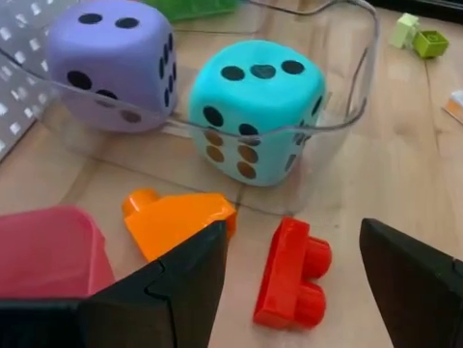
the purple die at (112, 62) offset from fingertips: 12 centimeters left; 6 centimeters up; 14 centimeters forward
end effector to the red brick at (291, 274) axial: 6 centimeters
